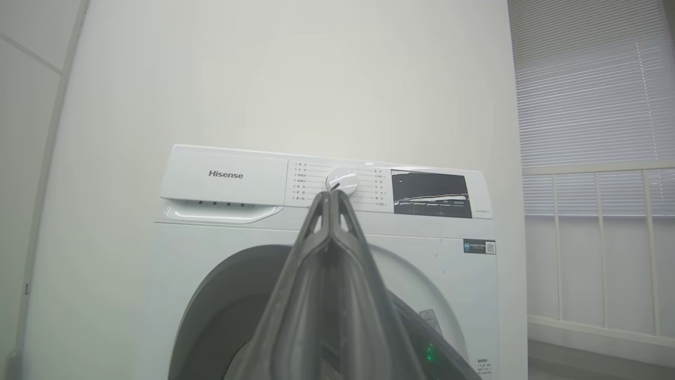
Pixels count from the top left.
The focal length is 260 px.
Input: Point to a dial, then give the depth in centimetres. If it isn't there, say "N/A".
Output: x=342, y=180, 46.4 cm
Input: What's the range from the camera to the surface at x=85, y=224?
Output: About 86.0 cm.
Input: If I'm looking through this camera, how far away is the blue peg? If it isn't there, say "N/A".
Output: N/A
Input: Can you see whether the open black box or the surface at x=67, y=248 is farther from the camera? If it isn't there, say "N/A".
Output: N/A
